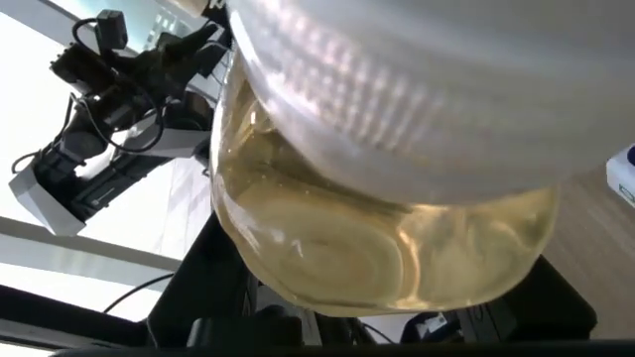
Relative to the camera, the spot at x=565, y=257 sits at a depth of 32.3cm.
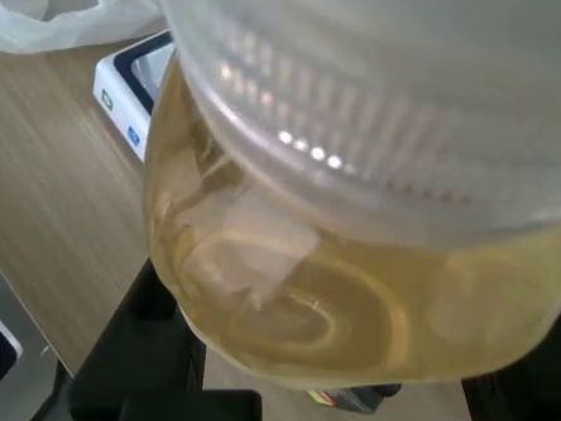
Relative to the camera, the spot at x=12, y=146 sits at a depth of 37.8cm.
